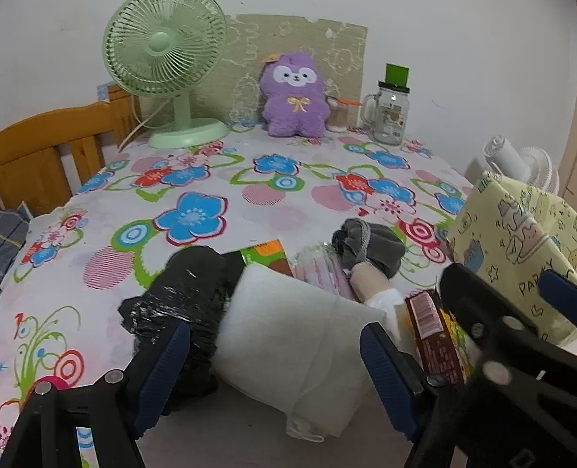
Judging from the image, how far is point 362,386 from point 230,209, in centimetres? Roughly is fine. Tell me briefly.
Between point 362,386 and point 230,209, the distance is 23 centimetres.
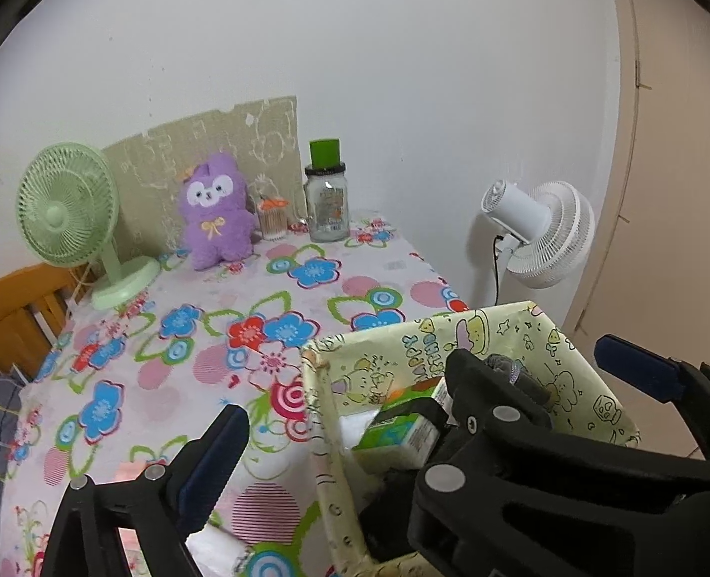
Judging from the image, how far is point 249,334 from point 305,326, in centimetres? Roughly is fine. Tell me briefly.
Between point 249,334 and point 305,326, the distance is 7 centimetres.
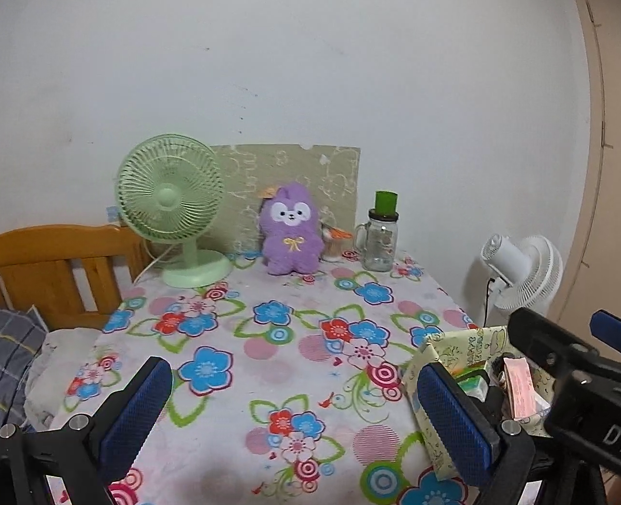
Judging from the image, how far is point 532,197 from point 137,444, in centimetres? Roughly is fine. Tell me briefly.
Between point 532,197 and point 137,444, the distance is 120 centimetres.
